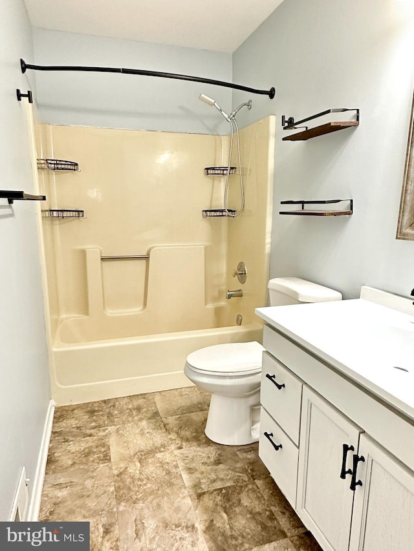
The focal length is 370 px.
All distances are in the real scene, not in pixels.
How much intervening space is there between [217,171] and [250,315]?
1195 mm

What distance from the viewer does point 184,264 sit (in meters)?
3.07

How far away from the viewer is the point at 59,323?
9.25 feet

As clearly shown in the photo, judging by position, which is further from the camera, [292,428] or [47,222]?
[47,222]

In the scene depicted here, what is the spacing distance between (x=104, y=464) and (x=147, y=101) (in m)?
2.51

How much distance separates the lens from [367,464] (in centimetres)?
99

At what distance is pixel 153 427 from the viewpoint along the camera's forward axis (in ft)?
6.98

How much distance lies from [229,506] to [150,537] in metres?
0.35

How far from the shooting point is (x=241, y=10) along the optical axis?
2322 mm

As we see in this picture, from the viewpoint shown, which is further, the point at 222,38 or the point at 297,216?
the point at 222,38

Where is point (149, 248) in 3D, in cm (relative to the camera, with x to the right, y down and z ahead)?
(-47, -22, 305)

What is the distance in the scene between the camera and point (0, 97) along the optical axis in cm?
141

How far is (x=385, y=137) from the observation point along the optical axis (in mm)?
1529

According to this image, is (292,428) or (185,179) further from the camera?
(185,179)

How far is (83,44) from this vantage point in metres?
2.67

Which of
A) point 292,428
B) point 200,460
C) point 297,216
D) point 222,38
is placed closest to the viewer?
point 292,428

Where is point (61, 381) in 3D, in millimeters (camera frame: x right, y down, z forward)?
(-911, 666, 2344)

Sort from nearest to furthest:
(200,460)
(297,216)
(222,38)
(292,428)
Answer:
(292,428), (200,460), (297,216), (222,38)

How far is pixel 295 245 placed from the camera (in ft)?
7.38

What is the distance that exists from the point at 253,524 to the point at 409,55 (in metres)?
1.91

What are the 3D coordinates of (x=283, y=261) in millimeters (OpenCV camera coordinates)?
(492, -87, 2398)

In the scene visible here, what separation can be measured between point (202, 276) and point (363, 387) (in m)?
2.19

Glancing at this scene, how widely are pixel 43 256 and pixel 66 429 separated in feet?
3.37
